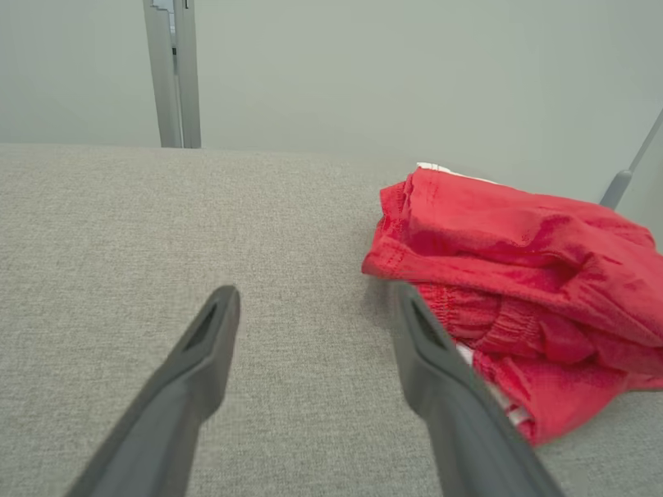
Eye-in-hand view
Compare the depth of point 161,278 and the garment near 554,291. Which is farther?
Point 161,278
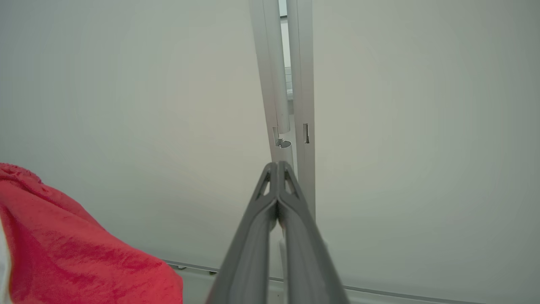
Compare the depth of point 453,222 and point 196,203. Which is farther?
Point 196,203
